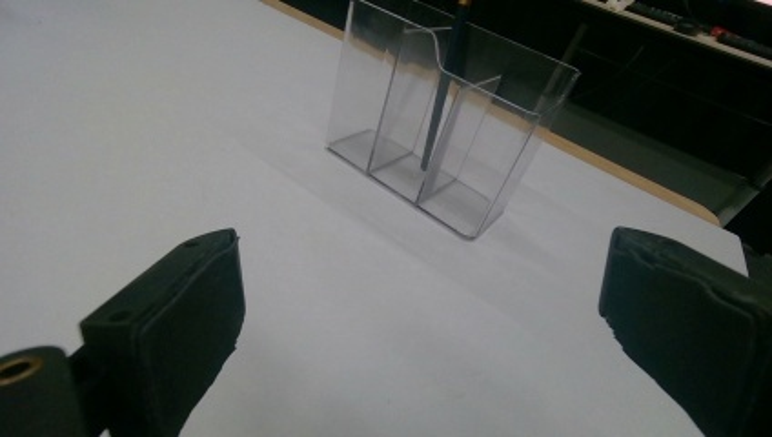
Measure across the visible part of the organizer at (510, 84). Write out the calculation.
True size ≈ 11.4 cm
Opposite edges: (384, 184), (471, 26)
Apparent size = sqrt((471 - 384)^2 + (184 - 26)^2) = 180 px
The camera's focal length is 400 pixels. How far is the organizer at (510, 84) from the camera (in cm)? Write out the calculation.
Depth = focal length * true size / apparent size = 400 * 11.4 / 180 = 25.3 cm
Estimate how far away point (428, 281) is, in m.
0.210
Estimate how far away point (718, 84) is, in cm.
136.6
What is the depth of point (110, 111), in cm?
25.5
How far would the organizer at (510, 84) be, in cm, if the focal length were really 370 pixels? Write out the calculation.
Depth = focal length * true size / apparent size = 370 * 11.4 / 180 = 23.4 cm
